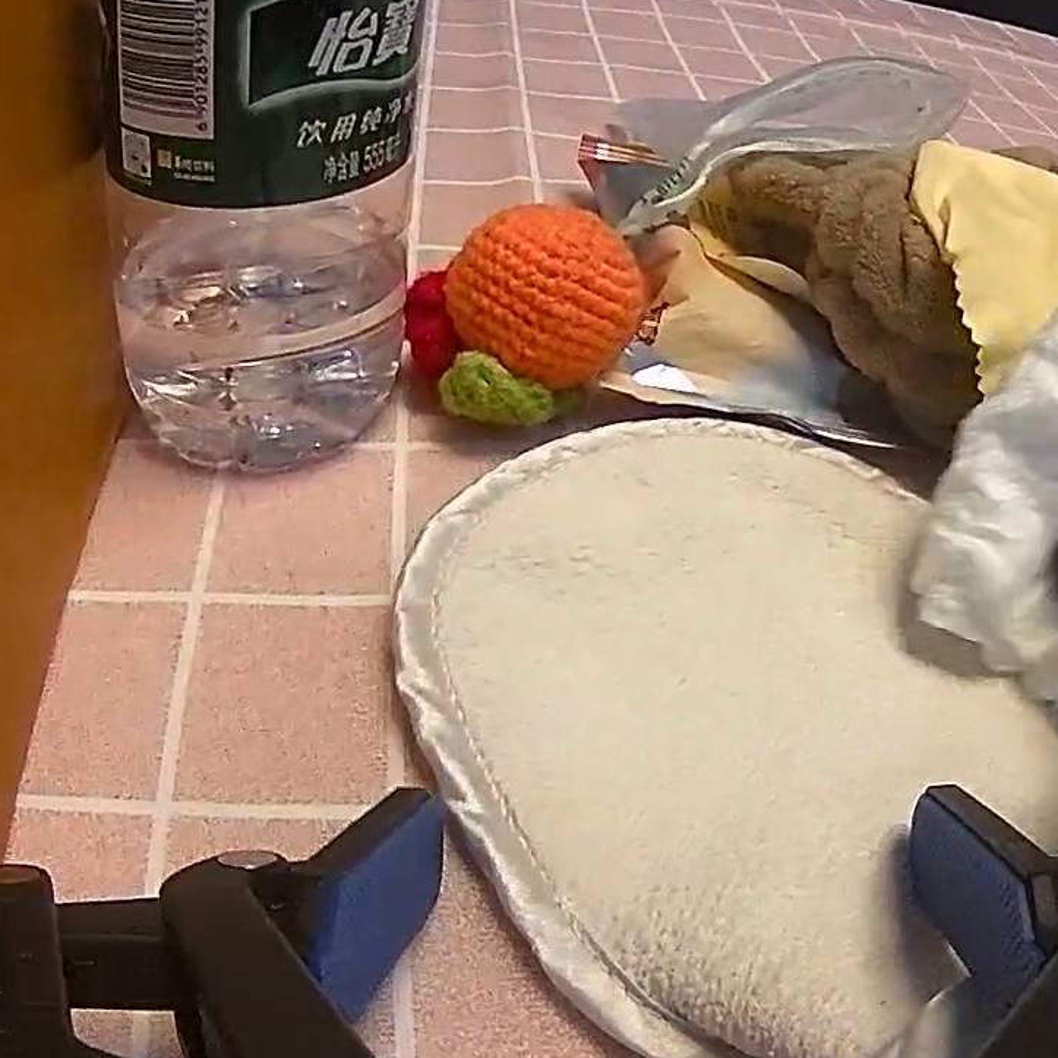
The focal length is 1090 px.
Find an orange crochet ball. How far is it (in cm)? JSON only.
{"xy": [545, 289], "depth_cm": 21.6}
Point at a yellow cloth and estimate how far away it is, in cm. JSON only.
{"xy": [1017, 230], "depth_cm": 23.5}
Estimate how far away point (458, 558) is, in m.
0.20
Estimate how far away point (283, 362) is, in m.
0.20
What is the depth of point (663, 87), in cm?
43.8
